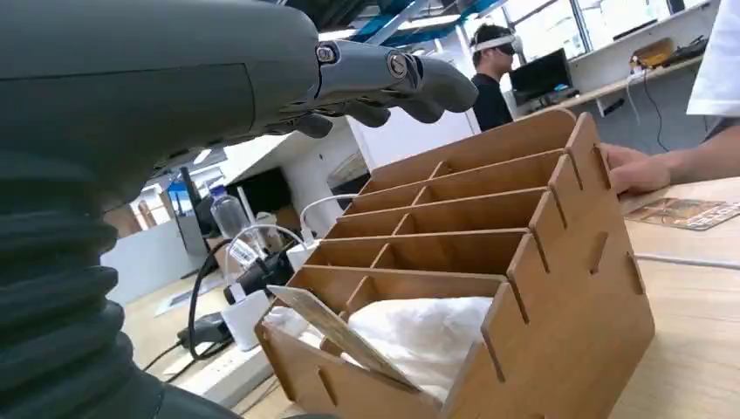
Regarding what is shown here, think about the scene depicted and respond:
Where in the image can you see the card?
(337, 332)

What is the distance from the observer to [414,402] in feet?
0.443

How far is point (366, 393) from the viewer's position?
0.546ft

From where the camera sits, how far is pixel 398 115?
450mm

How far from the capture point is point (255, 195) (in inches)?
38.72

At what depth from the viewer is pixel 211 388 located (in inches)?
12.46

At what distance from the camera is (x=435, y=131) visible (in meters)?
0.479
